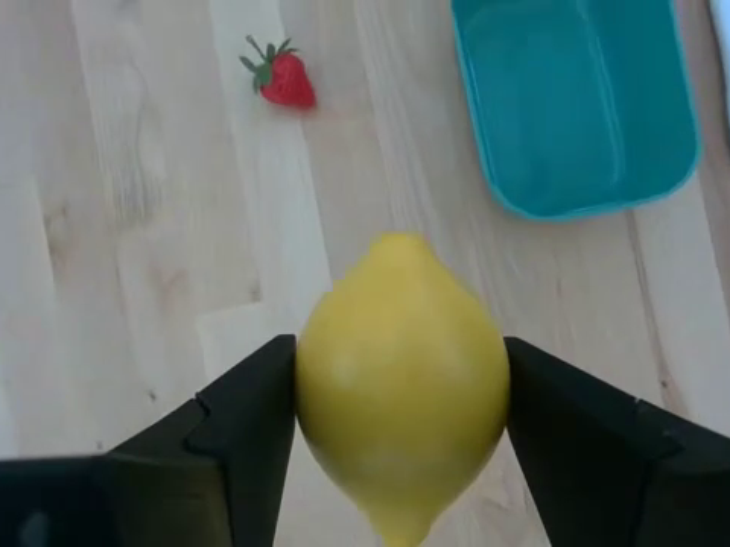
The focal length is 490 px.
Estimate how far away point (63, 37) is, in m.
0.335
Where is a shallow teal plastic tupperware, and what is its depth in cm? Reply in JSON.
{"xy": [572, 63], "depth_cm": 30.1}
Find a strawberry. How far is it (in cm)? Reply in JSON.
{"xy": [282, 82], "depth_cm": 29.6}
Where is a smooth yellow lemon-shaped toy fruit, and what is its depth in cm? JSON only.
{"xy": [403, 366], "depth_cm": 8.2}
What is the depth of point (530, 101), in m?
0.304
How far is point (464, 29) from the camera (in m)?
0.305
